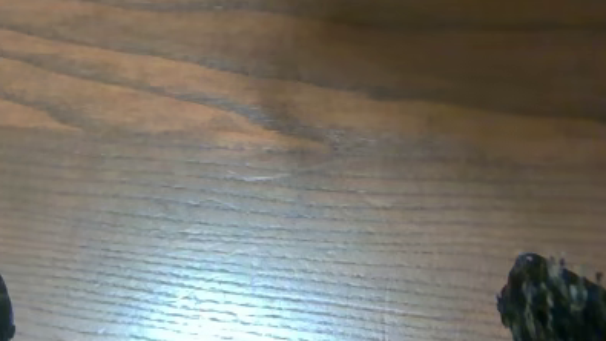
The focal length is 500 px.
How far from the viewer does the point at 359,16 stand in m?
0.186

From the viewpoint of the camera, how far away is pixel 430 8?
0.184m

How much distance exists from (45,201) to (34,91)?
48 millimetres

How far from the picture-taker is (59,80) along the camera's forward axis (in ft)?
0.649

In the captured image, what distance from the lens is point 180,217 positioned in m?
0.197

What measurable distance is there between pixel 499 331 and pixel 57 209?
177mm

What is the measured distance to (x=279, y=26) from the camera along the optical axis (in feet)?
0.620

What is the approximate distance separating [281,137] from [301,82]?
0.88 inches

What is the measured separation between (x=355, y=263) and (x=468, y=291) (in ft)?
0.133

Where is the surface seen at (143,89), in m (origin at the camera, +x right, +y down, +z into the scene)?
(-0.065, -0.033, 0.195)

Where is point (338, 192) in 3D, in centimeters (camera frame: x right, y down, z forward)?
(1.3, 0.8, 19.1)

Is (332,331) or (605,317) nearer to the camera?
(605,317)

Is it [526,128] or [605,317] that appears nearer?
[605,317]

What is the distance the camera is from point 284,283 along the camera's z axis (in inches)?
7.65

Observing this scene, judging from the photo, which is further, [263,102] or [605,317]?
[263,102]

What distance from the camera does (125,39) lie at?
195mm

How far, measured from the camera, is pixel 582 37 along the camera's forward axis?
180 millimetres

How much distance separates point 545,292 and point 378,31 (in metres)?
0.121

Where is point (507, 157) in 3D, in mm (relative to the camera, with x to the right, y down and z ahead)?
(71, -5, 185)

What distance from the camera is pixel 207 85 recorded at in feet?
0.632

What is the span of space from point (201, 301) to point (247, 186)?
49 millimetres
